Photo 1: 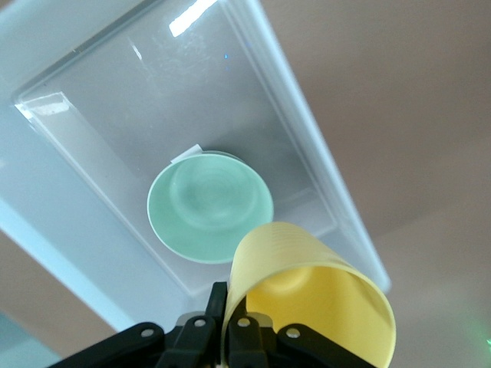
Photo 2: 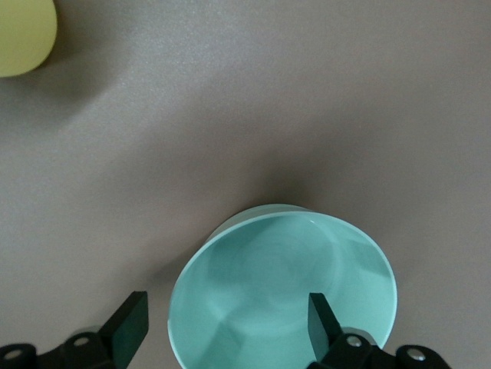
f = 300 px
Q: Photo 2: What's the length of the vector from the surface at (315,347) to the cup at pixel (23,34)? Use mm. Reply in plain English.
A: The distance separating the surface at (315,347) and the cup at pixel (23,34) is roughly 189 mm.
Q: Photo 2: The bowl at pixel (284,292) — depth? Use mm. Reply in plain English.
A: The distance from the camera to the bowl at pixel (284,292) is 195 mm.
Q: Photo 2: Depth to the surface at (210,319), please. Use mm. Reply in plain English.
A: From the lens, the surface at (210,319) is about 182 mm away.
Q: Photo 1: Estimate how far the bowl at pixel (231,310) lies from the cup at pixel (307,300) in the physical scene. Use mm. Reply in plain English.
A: The 3D distance between the cup at pixel (307,300) and the bowl at pixel (231,310) comes to 98 mm.
